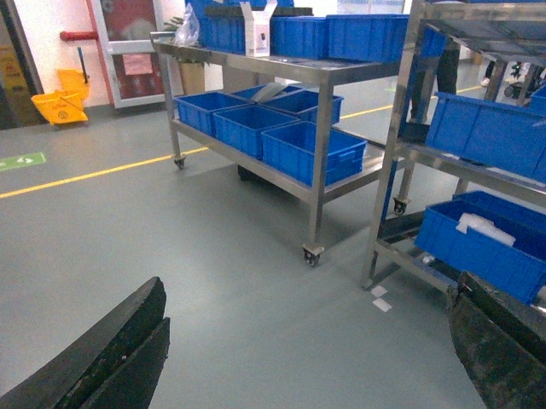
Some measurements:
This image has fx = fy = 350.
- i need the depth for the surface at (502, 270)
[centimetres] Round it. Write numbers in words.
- one hundred fourteen centimetres
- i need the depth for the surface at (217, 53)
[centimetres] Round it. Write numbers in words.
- one hundred seventy-seven centimetres
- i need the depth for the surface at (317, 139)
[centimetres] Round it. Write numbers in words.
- one hundred thirty-seven centimetres
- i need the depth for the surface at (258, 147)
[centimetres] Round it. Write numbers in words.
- one hundred eighty-two centimetres
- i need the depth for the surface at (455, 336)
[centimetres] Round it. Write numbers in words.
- eleven centimetres
